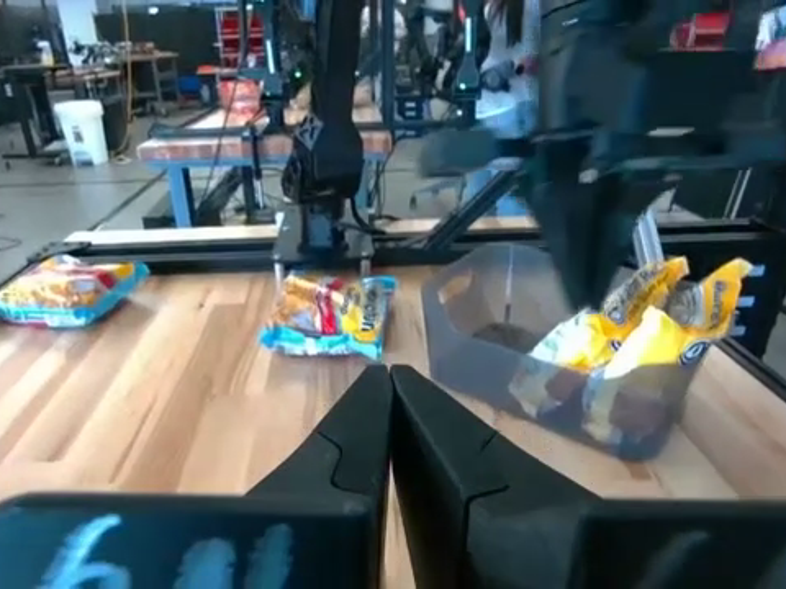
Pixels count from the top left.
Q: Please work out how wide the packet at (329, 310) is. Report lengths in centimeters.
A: 11 cm
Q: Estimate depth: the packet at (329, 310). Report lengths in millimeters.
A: 496 mm
